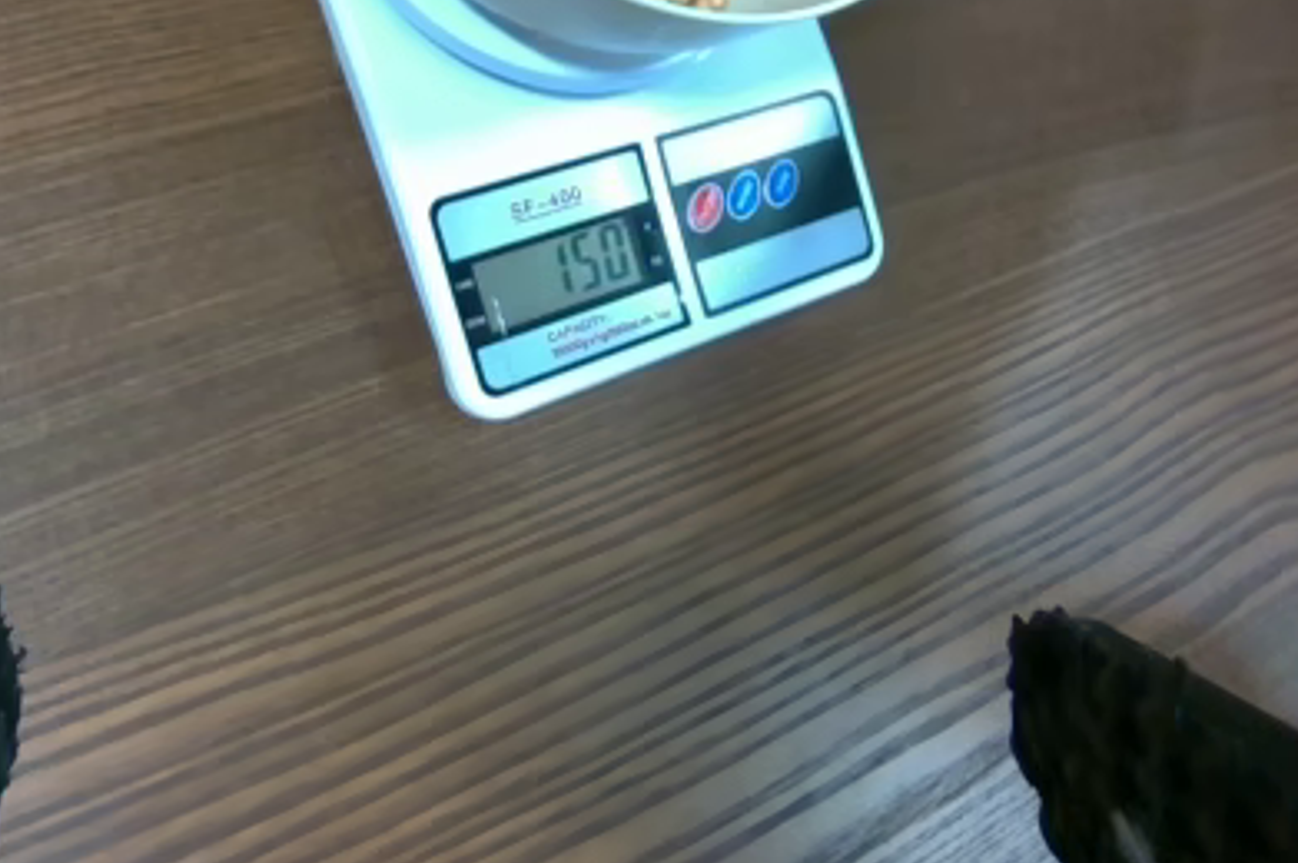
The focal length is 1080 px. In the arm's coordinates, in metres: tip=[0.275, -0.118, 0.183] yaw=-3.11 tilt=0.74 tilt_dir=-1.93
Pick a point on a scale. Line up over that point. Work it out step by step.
Scale: at (629, 217)
Spot straight below the gripper: (286, 562)
Offset right in the image ~ 0.089 m
Offset up in the image ~ 0.097 m
Image right, in the arm's axes = (cos(yaw), sin(yaw)) = (cos(-3.11), sin(-3.11)) = (-1.000, -0.032)
Image up, in the arm's axes = (-sin(yaw), cos(yaw)) = (0.032, -1.000)
Move = offset right * image right + offset up * image up = 0.089 * (-1.000, -0.032) + 0.097 * (0.032, -1.000) = (-0.086, -0.100) m
New position = tip + move = (0.275, -0.118) + (-0.086, -0.100) = (0.189, -0.218) m
Length of the move = sqrt((-0.086)**2 + (-0.100)**2) = 0.132 m
Lined up to begin with (within 0.02 m)? 0.132 >= 0.02, so no
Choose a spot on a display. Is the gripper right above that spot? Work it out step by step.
Display: at (572, 267)
Spot straight below the gripper: (286, 562)
Offset right in the image ~ 0.072 m
Offset up in the image ~ 0.081 m
Image right, in the arm's axes = (cos(yaw), sin(yaw)) = (cos(-3.11), sin(-3.11)) = (-1.000, -0.032)
Image up, in the arm's axes = (-sin(yaw), cos(yaw)) = (0.032, -1.000)
Move = offset right * image right + offset up * image up = 0.072 * (-1.000, -0.032) + 0.081 * (0.032, -1.000) = (-0.069, -0.083) m
New position = tip + move = (0.275, -0.118) + (-0.069, -0.083) = (0.206, -0.201) m
Length of the move = sqrt((-0.069)**2 + (-0.083)**2) = 0.108 m
Lined up (within 0.02 m)? 0.108 >= 0.02, so no
